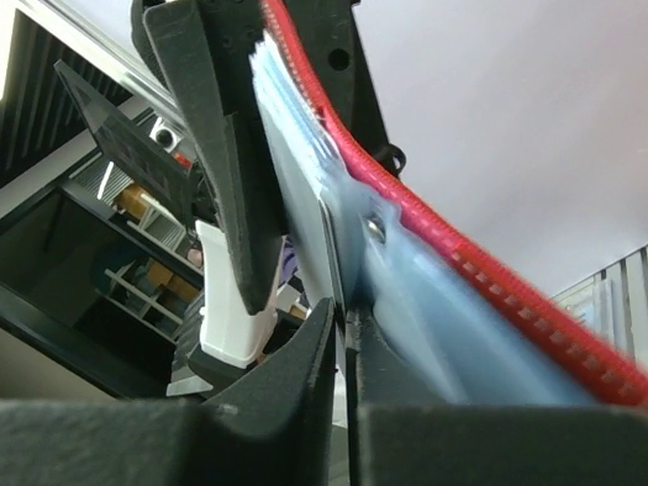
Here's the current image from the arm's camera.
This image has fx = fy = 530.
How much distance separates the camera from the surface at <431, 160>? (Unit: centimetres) 67.2 cm
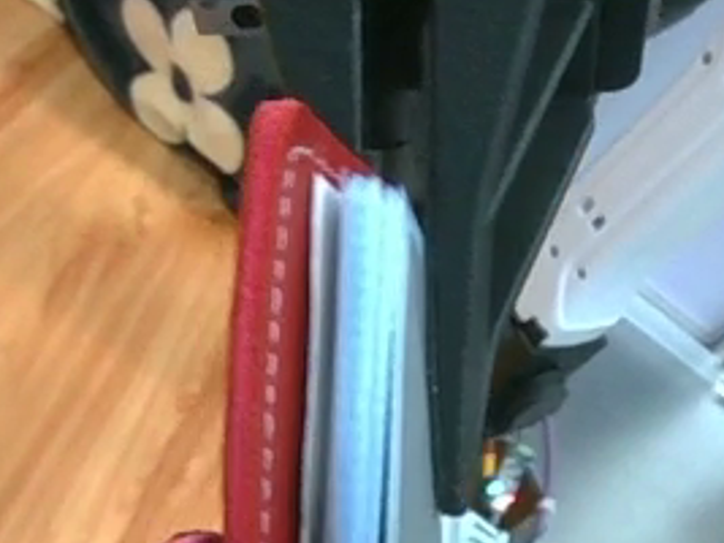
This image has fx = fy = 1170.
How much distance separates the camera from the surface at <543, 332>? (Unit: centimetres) 58.6 cm
